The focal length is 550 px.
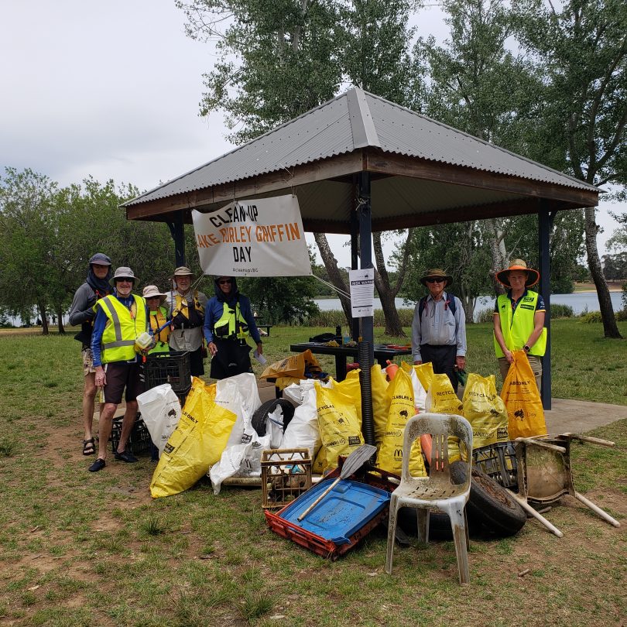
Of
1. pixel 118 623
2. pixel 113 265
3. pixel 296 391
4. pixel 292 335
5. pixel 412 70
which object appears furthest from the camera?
pixel 113 265

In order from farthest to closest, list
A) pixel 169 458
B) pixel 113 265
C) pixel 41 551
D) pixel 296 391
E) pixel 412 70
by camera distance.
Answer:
pixel 113 265, pixel 412 70, pixel 296 391, pixel 169 458, pixel 41 551

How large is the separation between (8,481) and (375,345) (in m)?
4.57

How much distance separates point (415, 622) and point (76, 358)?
13.4 m

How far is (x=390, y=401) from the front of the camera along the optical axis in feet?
16.0

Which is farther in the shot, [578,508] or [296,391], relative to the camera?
[296,391]

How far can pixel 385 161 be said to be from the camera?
15.9ft

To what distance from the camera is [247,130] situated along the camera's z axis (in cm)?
1867

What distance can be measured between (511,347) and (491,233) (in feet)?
49.4

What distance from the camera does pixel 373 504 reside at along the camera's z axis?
3.69 metres

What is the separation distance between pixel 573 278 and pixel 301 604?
34.0 m

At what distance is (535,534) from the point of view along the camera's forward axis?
3.75 m

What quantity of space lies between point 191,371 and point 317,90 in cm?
1275

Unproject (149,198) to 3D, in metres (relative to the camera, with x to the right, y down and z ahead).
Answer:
(-2.22, -1.55, 7.39)

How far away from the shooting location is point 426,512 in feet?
11.9

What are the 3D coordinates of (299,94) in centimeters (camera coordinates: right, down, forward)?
(-42, -676, 1689)

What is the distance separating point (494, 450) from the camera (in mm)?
4324

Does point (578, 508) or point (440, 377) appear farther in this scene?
point (440, 377)

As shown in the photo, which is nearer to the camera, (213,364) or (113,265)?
(213,364)

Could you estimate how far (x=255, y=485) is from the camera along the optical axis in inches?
188

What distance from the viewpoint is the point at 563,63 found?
51.6ft

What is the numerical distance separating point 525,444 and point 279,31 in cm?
1770

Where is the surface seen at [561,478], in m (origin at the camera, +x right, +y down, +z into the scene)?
(1.91, 1.27, 4.20)
